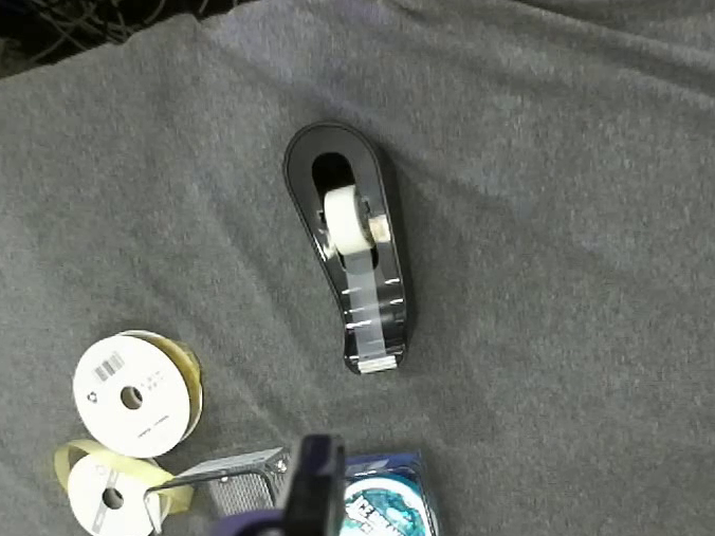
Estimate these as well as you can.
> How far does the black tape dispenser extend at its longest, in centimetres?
16.5
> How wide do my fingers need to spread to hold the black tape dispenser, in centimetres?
5.7
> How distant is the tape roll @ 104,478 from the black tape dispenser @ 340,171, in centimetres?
32.2
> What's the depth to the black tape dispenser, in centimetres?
52.5
